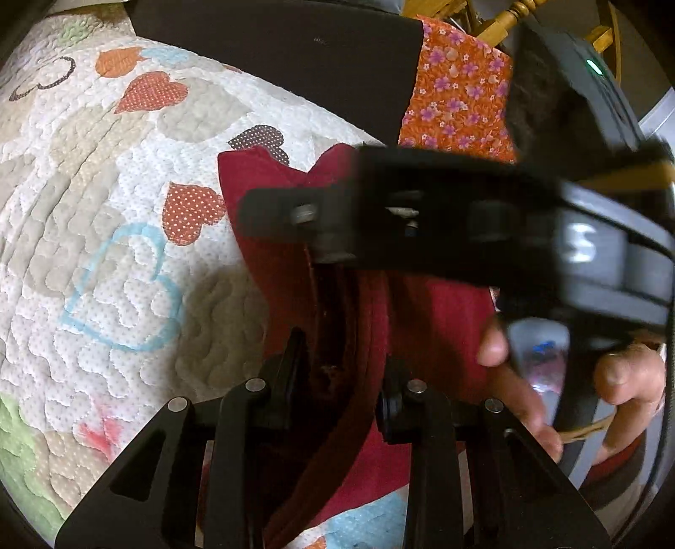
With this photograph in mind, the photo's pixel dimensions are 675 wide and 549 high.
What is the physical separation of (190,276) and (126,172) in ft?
0.375

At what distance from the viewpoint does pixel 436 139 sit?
46.7 centimetres

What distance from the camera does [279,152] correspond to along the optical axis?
10.20 inches

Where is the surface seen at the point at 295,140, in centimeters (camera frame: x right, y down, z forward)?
(-4.6, -16.6, 28.3)

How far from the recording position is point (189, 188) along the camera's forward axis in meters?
0.186

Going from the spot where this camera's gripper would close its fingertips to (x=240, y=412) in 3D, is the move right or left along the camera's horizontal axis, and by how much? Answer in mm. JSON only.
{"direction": "left", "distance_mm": 25}

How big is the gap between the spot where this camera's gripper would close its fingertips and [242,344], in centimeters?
6.9

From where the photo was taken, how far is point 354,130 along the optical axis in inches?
15.52

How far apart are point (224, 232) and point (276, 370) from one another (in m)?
0.143

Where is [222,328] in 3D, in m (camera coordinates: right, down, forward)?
(-0.074, 0.034, 0.160)

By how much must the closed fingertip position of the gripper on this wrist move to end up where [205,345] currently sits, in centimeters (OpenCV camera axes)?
(-8.3, 0.9, 1.8)

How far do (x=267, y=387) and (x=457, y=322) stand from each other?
20.5 centimetres

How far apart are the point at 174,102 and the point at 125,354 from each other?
0.260m

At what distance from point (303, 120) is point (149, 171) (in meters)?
0.224

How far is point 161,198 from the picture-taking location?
0.169 m

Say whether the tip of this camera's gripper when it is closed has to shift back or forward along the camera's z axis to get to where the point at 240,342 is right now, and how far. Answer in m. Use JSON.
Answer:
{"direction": "forward", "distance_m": 0.031}

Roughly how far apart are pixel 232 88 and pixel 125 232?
0.249 m

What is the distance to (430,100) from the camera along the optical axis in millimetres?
390

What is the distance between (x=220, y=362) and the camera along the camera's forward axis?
149mm

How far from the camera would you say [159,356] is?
5.06 inches

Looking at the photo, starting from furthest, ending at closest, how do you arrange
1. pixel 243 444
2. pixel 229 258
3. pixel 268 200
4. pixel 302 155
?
pixel 302 155, pixel 229 258, pixel 268 200, pixel 243 444

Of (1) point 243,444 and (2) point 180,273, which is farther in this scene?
(2) point 180,273

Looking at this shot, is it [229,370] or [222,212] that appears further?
[222,212]

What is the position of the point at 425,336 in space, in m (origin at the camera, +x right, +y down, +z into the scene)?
(0.073, 0.047, 0.195)

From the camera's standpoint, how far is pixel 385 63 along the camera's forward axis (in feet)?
1.093

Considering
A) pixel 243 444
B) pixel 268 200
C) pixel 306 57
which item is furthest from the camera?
pixel 306 57
